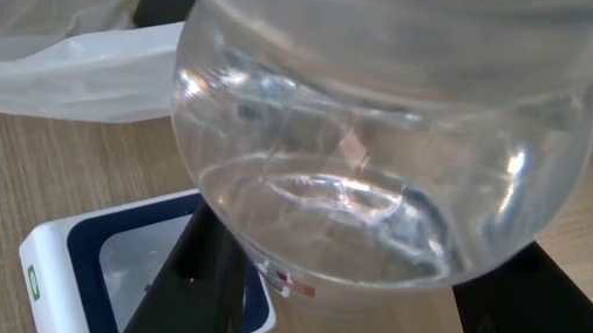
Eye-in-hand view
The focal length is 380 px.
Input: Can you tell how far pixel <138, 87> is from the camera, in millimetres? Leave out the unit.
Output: 293
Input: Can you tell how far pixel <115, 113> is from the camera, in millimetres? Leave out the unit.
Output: 284
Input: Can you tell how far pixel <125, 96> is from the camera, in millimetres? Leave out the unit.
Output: 289
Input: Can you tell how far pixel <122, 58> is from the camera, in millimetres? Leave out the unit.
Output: 268
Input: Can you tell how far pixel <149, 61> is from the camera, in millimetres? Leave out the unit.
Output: 280
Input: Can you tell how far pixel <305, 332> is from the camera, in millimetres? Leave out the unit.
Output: 301
